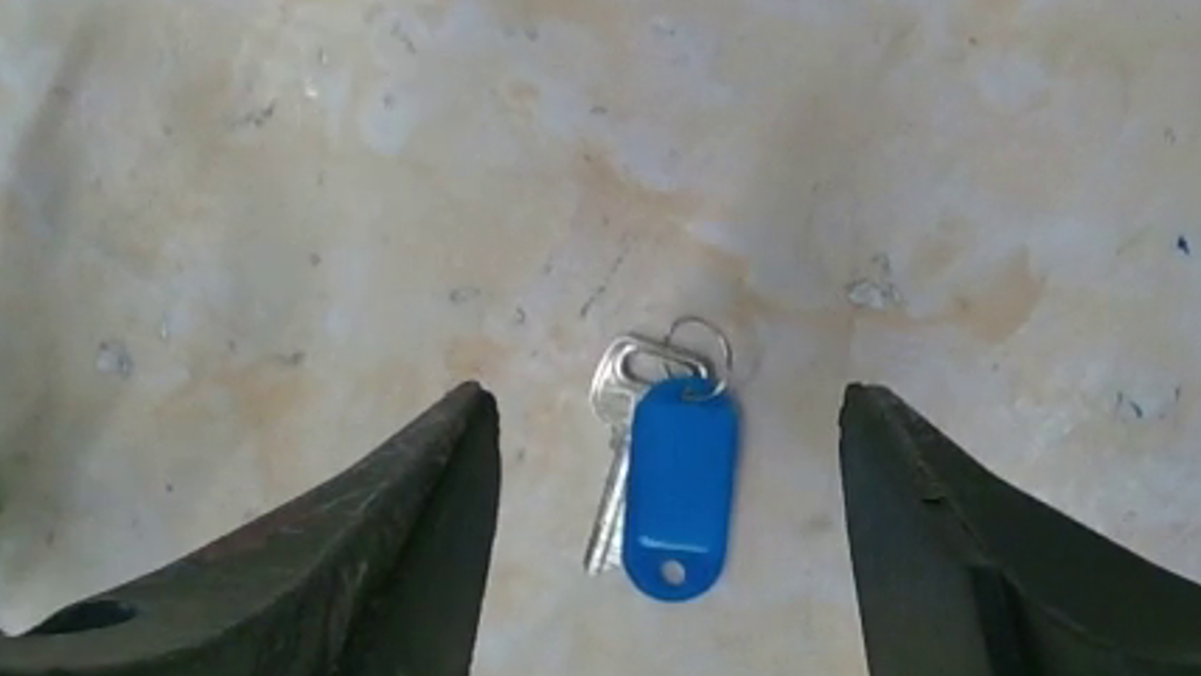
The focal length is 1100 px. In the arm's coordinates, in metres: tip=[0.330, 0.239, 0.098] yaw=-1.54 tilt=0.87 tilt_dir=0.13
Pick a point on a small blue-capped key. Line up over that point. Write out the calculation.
Small blue-capped key: at (688, 424)
Going straight down, the gripper lands at: (725, 344)
Error right in the image ≈ -0.008 m
Error up in the image ≈ -0.017 m
Image right, in the arm's axes = (cos(yaw), sin(yaw)) = (cos(-1.54), sin(-1.54)) = (0.031, -1.000)
Image up, in the arm's axes = (-sin(yaw), cos(yaw)) = (1.000, 0.031)
Move = error right · image right + error up · image up = -0.008 · (0.031, -1.000) + (-0.017) · (1.000, 0.031) = (-0.017, 0.007) m
Goal = tip + move = (0.330, 0.239) + (-0.017, 0.007) = (0.313, 0.246) m
Distance to move = √((-0.017)² + 0.007²) = 0.018 m
Lined up before the move (within 0.02 m)? 0.018 < 0.02, so yes
